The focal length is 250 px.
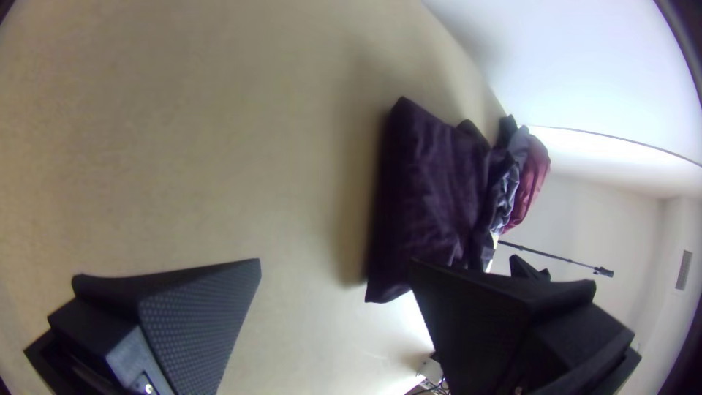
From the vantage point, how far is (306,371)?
9.93 inches

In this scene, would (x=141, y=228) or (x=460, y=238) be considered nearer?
(x=141, y=228)

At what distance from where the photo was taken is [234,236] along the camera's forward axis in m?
0.179

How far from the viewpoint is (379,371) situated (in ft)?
1.186

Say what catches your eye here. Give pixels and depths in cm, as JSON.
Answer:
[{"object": "shirt", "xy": [431, 197], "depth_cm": 25.5}]

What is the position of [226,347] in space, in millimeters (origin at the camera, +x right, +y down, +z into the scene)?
(-39, 53, 75)

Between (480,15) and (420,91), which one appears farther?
(480,15)

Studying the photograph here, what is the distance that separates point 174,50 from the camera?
0.123 metres

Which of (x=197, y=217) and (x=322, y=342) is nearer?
(x=197, y=217)

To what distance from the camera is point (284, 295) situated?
217mm

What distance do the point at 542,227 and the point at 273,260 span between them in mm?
1460

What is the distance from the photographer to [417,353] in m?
0.444

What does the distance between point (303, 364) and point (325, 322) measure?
0.206 ft

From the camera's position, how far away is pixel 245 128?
17.0 centimetres

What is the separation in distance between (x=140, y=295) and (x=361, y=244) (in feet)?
0.776

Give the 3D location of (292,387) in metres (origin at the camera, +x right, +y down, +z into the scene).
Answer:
(-0.050, 0.224, 0.244)

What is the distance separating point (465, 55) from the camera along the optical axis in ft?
1.193

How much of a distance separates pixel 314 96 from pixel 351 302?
222mm
